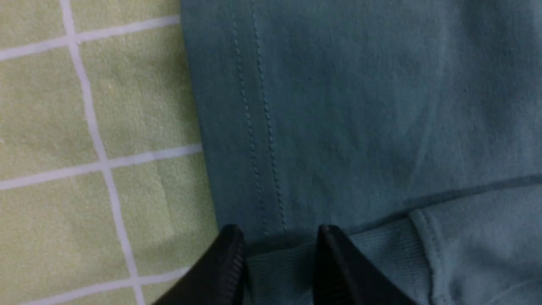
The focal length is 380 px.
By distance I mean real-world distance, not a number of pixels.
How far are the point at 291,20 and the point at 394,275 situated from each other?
0.080m

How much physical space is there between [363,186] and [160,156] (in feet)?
0.203

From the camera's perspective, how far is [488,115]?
11.2cm

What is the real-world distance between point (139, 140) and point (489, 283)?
4.51 inches

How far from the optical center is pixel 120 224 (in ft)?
0.392

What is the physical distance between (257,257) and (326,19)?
2.84 inches

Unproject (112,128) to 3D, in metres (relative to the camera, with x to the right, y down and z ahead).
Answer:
(-0.048, -0.009, 0.116)

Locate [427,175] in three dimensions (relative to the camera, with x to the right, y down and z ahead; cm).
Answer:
(4.6, 0.5, 11.4)

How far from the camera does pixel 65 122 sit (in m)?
0.116

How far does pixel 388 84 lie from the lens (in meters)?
0.111

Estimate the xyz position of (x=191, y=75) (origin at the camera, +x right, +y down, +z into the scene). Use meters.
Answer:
(-0.024, -0.024, 0.113)

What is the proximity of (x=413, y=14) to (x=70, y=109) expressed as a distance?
0.104 meters

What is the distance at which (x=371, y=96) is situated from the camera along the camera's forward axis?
0.111 metres

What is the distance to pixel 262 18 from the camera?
0.110 m

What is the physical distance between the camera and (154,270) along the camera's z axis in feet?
0.398

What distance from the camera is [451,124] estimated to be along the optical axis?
0.112m

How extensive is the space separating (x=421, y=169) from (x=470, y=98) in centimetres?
2.5

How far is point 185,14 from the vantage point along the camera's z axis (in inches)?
4.41
